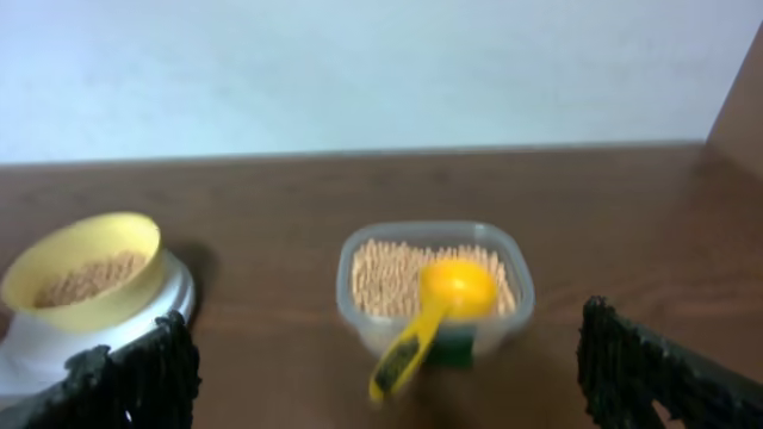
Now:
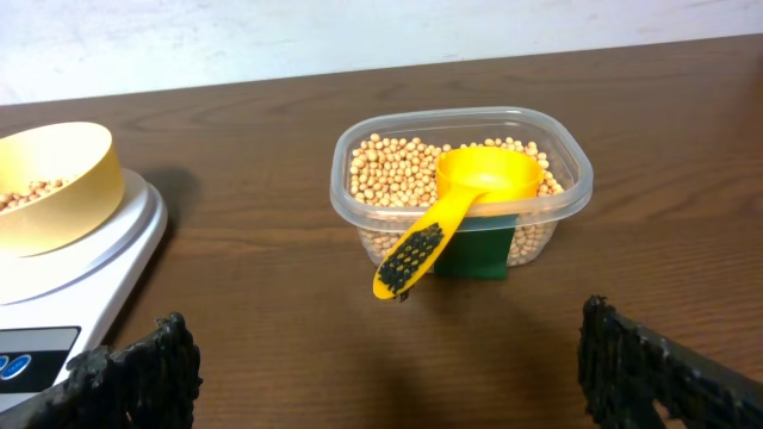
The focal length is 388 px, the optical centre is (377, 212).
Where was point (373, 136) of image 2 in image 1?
[370, 240]
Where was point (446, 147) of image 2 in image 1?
[428, 249]
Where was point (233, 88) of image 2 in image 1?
[246, 162]
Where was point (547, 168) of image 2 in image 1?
[504, 277]
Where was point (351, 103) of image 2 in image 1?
[350, 185]
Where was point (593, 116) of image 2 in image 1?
[552, 213]
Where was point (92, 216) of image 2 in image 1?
[141, 298]
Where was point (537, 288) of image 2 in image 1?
[493, 374]
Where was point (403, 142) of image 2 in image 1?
[394, 245]
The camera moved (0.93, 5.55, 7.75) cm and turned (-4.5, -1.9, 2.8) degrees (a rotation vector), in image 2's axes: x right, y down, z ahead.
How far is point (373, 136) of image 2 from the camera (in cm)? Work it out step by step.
In image 1: (370, 240)
Lens distortion: small
With the camera's turn undone = (370, 240) rotated by (4.5, 1.9, -2.8) degrees = (383, 209)
Disparity in y = 209 − 136 = 73 px
Pixels from centre = 209 − 212 = -3 px
Depth = (focal length × move down − pixels from centre × move ahead) / disparity = (388 × 5.55 − (-3) × 7.75) / 73 = (2153.4 − (-23.25)) / 73 = 2176.65 / 73 = 29.8 cm
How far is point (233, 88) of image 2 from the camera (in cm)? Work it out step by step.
In image 1: (246, 162)
Lens distortion: small
With the camera's turn undone = (246, 162) rotated by (4.5, 1.9, -2.8) degrees = (256, 138)
Disparity in y = 138 − 88 = 50 px
Pixels from centre = 138 − 212 = -74 px
Depth = (focal length × move down − pixels from centre × move ahead) / disparity = (388 × 5.55 − (-74) × 7.75) / 50 = (2153.4 − (-573.5)) / 50 = 2726.9 / 50 = 54.5 cm
